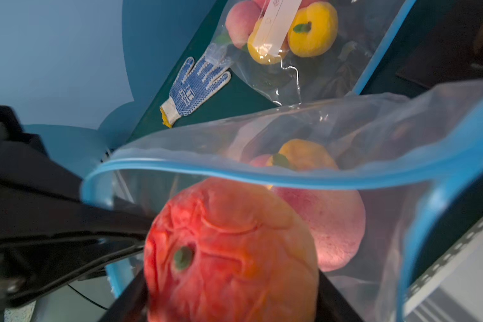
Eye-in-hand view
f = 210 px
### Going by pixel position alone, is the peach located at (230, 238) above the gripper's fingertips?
yes

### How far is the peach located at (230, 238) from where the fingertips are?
approximately 3.6 centimeters

